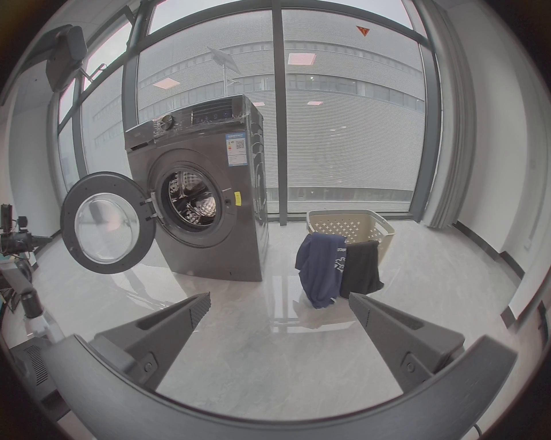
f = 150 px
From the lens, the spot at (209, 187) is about 525 mm away.
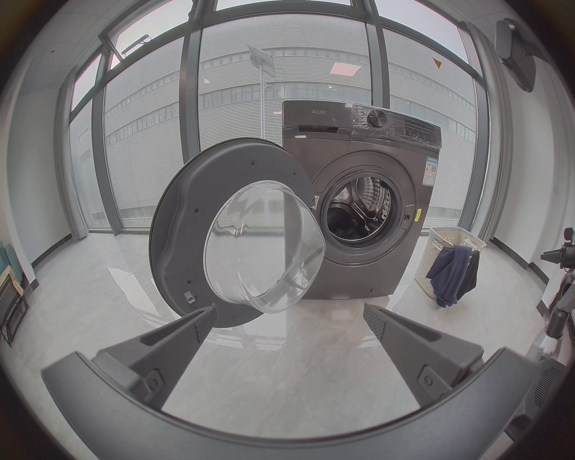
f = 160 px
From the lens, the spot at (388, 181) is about 469 mm away.
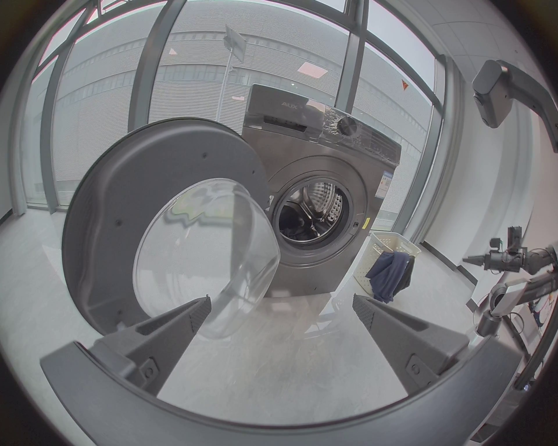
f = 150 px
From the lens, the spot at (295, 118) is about 353 mm away.
